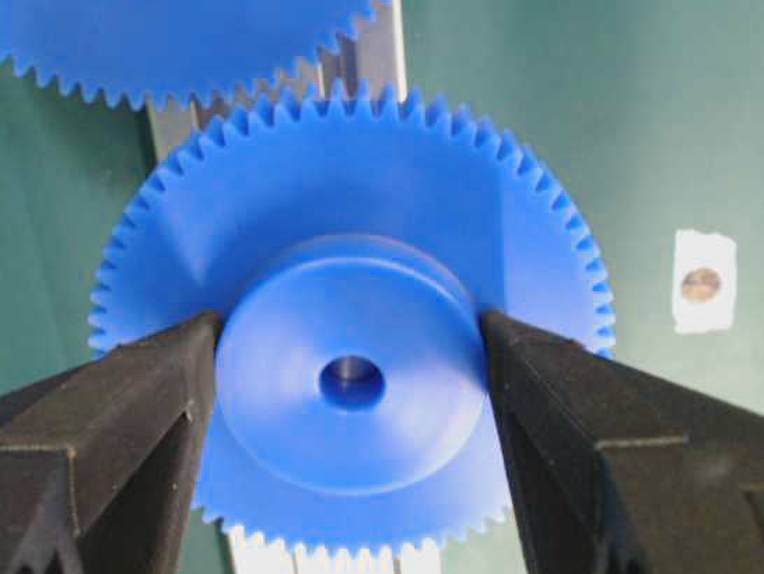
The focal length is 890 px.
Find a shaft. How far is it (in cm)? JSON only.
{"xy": [349, 368], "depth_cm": 17.2}
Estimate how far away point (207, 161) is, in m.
0.160
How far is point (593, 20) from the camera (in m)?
0.228
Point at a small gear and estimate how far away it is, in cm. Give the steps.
Location: (365, 234)
Edges: (229, 119), (493, 516)
Apparent size = √((493 - 229)² + (516 - 119)²) = 477 px
Physical size ≈ 9.4 cm
Distance = focal length · physical size / apparent size = 890 · 9.4 / 477 = 17.5 cm
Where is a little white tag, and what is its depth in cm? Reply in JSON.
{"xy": [707, 282], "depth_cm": 26.0}
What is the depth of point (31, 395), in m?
0.118
